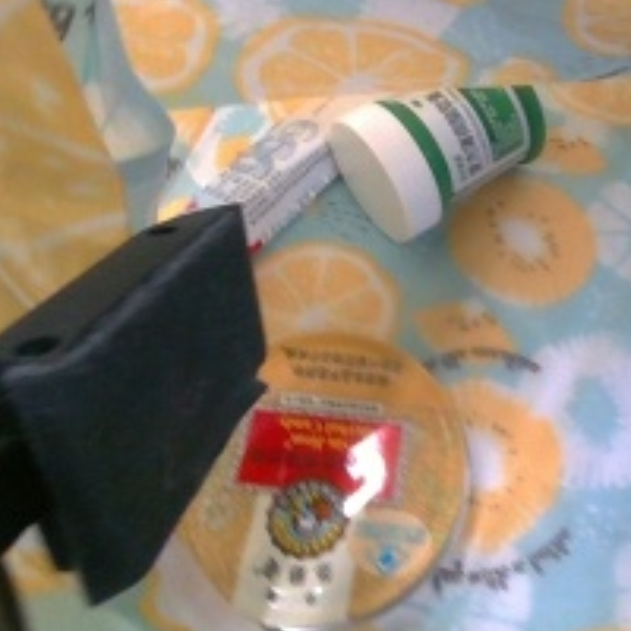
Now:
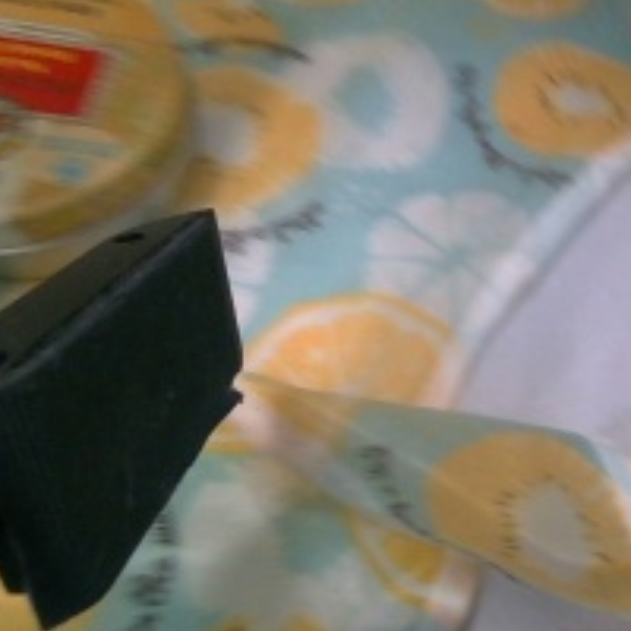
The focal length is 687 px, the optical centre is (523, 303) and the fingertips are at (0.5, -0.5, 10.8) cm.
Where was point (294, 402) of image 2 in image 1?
out of view
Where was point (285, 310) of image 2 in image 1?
out of view
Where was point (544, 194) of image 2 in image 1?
out of view
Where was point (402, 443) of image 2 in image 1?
out of view
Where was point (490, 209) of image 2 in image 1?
out of view
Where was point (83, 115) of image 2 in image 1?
[388, 496]
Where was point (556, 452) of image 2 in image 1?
out of view
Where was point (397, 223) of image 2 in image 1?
out of view
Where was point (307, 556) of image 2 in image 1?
out of view
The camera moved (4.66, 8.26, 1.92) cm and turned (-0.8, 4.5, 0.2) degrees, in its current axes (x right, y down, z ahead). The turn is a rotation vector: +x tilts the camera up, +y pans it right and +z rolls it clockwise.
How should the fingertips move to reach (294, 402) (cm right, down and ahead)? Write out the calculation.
Match in image 1: out of view, so can't triangulate
Depth by eye ≈ 11.8 cm
Right of the camera = (x - centre x) × depth / focal length = (294 - 523) × 11.8 / 687 = -3.9 cm
Down from the camera = (y - centre y) × depth / focal length = (402 - 303) × 11.8 / 687 = 1.7 cm
From the fingertips = (right, down, depth) - fingertips = (-3.9, 1.7, 11.8) - (0.5, -0.5, 10.8) = (-4.4, 2.2, 1.0) cm
Between the fingers? no
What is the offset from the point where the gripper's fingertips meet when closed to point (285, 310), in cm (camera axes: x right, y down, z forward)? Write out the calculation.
Match in image 1: out of view, so can't triangulate
Depth by eye ≈ 15.2 cm
Right of the camera = (x - centre x) × depth / focal length = (285 - 523) × 15.2 / 687 = -5.3 cm
Down from the camera = (y - centre y) × depth / focal length = (310 - 303) × 15.2 / 687 = 0.2 cm
From the fingertips = (right, down, depth) - fingertips = (-5.3, 0.2, 15.2) - (0.5, -0.5, 10.8) = (-5.8, 0.7, 4.4) cm
Between the fingers? no
